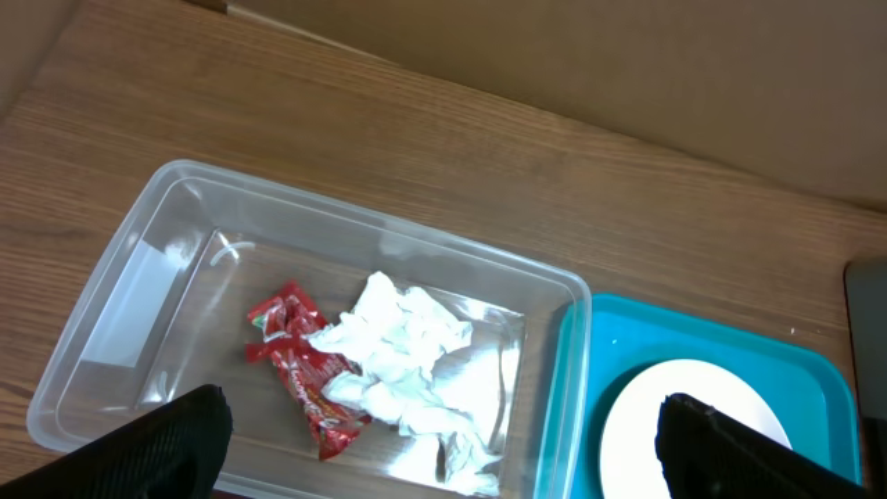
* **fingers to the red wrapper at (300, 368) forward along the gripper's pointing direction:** 19.0 cm
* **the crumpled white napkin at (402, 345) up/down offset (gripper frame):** Down by 16.3 cm
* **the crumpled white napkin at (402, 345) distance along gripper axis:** 23.1 cm
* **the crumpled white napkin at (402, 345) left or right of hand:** Left
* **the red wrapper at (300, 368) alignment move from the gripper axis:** Left by 10.7 cm; down by 15.3 cm
